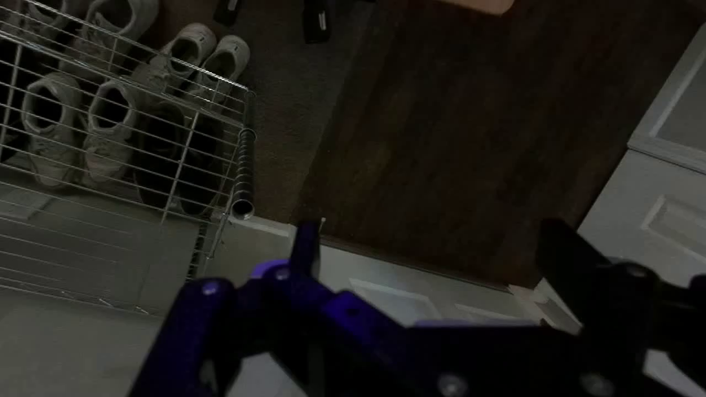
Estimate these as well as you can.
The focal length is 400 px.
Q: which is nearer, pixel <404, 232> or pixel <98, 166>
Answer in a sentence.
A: Of pixel <404, 232> and pixel <98, 166>, the camera is closer to pixel <98, 166>.
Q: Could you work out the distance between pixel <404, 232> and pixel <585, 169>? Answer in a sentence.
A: Going straight from pixel <404, 232> to pixel <585, 169> covers 0.81 meters.
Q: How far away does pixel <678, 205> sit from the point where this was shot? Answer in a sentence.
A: The range from the camera to pixel <678, 205> is 1.49 meters.
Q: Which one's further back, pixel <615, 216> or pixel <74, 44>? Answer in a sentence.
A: Between pixel <615, 216> and pixel <74, 44>, the more distant from the lens is pixel <615, 216>.
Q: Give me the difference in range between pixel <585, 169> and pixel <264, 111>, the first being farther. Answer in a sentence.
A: Along the optical axis, pixel <585, 169> is offset behind pixel <264, 111> by 0.39 meters.
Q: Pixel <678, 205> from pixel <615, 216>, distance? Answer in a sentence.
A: Between pixel <678, 205> and pixel <615, 216>, the distance is 0.24 meters.
